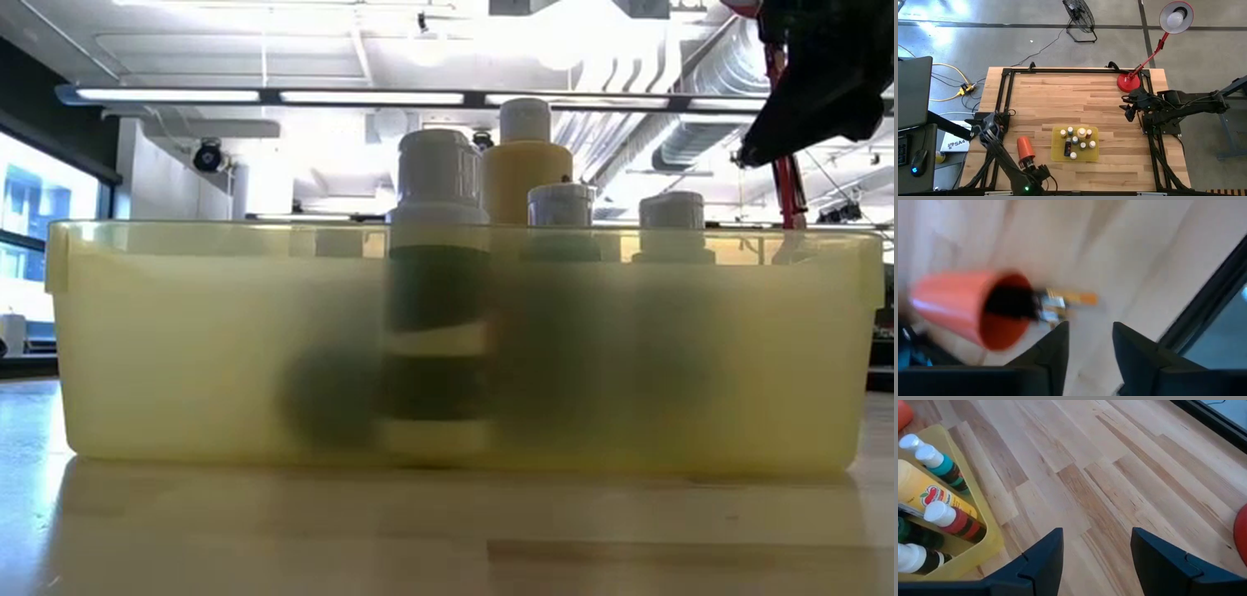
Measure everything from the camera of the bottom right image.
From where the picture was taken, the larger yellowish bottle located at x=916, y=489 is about 9.4 in away.
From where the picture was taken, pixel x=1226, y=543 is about 10.7 in away.
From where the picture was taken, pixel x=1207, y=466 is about 12.9 in away.
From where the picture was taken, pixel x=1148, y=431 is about 14.9 in away.
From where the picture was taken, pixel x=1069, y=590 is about 11.0 in away.
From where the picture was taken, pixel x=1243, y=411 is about 55.2 in away.
